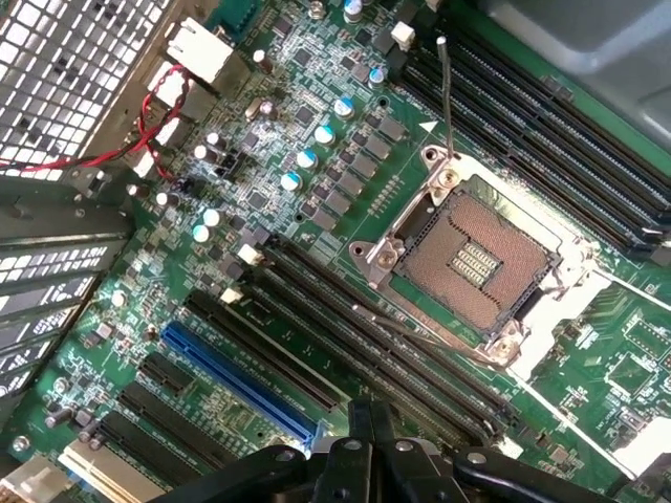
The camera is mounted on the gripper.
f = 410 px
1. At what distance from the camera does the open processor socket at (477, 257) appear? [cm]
The depth is 19.5cm.
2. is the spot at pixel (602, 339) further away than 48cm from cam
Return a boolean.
false
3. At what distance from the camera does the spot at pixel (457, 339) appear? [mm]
Estimated at 200mm.
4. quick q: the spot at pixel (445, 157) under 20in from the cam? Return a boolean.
true
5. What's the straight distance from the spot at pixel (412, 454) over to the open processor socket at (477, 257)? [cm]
Roughly 11.5cm in a straight line.
